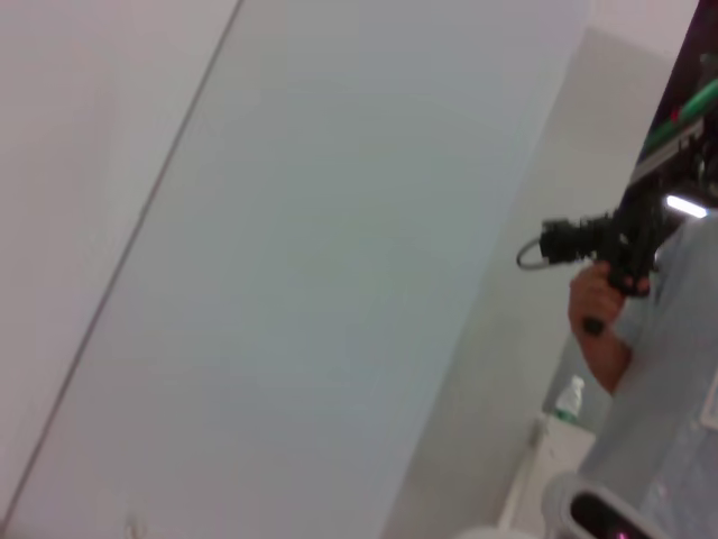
Pixel [206, 209] appears at a camera distance of 74.5 centimeters.
From the viewpoint of this photo, pixel [71, 32] is 50.6 centimeters away.
Measured from the camera, pixel [597, 84] is 167.3 centimeters away.
The estimated depth of pixel [181, 364] from the camera is 74.4 centimeters.
Relative to the camera, pixel [457, 318] sits at a depth of 77.6 centimeters.
Along the camera's viewing axis, pixel [331, 468] is 76.2 centimeters out.
The scene depth at pixel [634, 160] is 169.1 centimeters.
